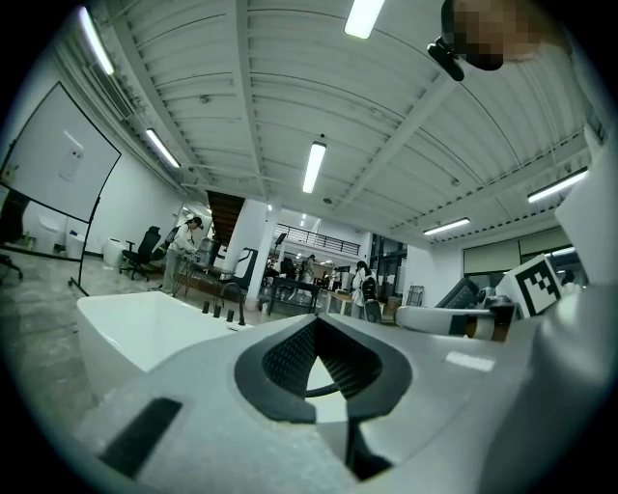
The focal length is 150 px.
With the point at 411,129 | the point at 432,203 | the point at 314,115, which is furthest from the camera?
the point at 432,203

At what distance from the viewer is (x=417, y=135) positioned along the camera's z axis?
4.319 feet

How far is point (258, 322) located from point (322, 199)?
117.51 inches

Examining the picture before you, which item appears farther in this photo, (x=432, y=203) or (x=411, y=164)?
(x=432, y=203)

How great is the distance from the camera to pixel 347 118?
4.595ft

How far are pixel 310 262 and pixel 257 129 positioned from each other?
164.41 inches

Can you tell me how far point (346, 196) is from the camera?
2.99m

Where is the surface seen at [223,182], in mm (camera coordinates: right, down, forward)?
(-2429, -1672, 3433)

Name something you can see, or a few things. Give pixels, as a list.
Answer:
- bathtub [134, 332]

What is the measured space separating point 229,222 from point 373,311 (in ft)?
15.72

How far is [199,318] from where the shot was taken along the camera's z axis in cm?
75.1

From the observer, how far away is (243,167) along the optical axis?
2.72 metres

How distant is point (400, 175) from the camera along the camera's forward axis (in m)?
2.07

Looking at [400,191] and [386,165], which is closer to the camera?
[386,165]

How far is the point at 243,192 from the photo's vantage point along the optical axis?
350.4 cm

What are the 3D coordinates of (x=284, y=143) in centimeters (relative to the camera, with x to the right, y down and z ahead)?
(-44.7, -157.6, 198.7)

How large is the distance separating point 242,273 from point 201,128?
323.0 centimetres

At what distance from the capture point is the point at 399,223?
12.123 ft
